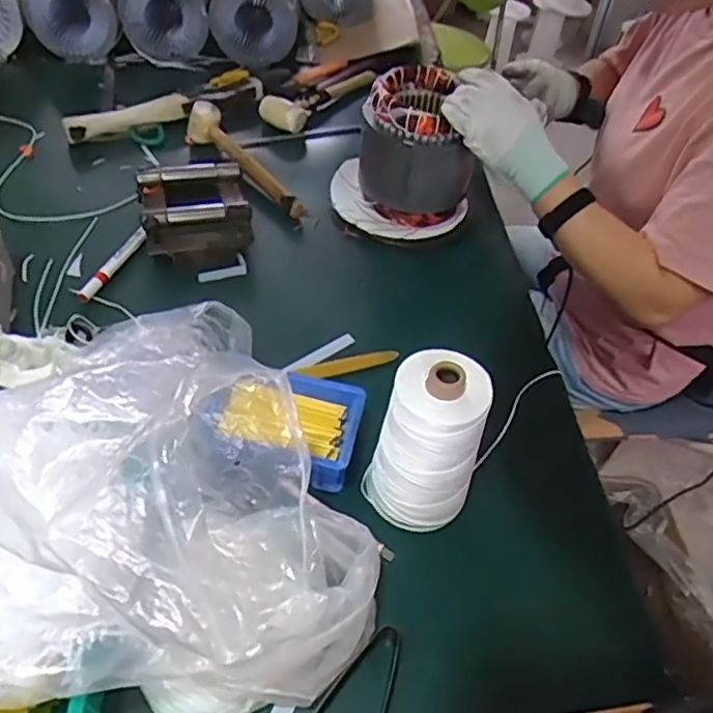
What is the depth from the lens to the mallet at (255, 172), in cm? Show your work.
Edges: (194, 102), (299, 221)
Physical size across the view ~ 23.7 cm
Size in pixels = sqrt((299 - 194)**2 + (221 - 102)**2) = 159 px
Focal length ~ 630 px
Distance from the camera = focal length * physical size / size in pixels = 630 * 23.7 / 159 = 93.9 cm
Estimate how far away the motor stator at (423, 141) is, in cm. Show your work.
Edges: (418, 64), (418, 216)
Physical size across the view ~ 20.1 cm
Size in pixels = 216 - 64 = 152 px
Distance from the camera = focal length * physical size / size in pixels = 630 * 20.1 / 152 = 83.3 cm
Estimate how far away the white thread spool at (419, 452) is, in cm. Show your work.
Edges: (457, 352), (401, 528)
Physical size across the view ~ 16.6 cm
Size in pixels = sqrt((457 - 401)**2 + (528 - 352)**2) = 185 px
Distance from the camera = focal length * physical size / size in pixels = 630 * 16.6 / 185 = 56.5 cm
